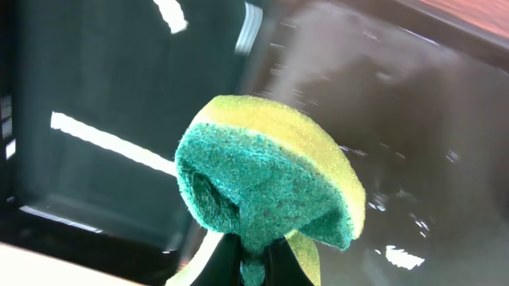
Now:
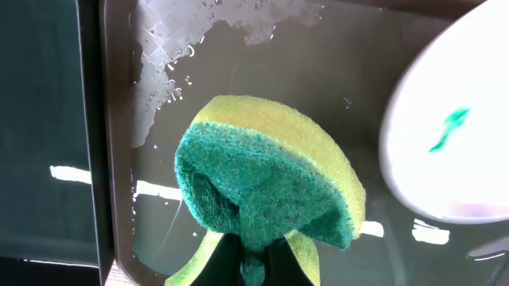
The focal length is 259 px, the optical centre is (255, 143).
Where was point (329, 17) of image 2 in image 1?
[471, 77]
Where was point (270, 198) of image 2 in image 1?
moved
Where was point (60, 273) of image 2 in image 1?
[127, 249]
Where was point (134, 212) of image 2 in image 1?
hidden
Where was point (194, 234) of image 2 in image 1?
hidden
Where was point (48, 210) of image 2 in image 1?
[134, 189]
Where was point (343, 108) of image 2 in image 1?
[448, 160]
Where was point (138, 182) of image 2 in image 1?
hidden
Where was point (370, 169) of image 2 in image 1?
[449, 218]
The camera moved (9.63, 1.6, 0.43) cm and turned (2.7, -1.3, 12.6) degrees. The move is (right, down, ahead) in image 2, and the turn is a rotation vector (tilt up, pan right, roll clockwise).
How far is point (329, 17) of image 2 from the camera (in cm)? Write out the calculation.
Match in image 1: (471, 77)
Lens distortion: small
Corrected for the turn = (471, 77) rotated by (-2.7, 1.3, -12.6) degrees = (459, 43)
Parallax in x = 459 - 329 = 130 px
Pixels from centre = 459 - 255 = 204 px
Depth = (focal length × move right - pixels from centre × move ahead) / parallax = (259 × 9.63 - 204 × 0.43) / 130 = (2494.17 - 87.72) / 130 = 2406.45 / 130 = 18.5 cm
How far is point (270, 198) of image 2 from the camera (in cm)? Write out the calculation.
Match in image 1: it moved, so can't triangulate
Depth by eye ≈ 7.6 cm
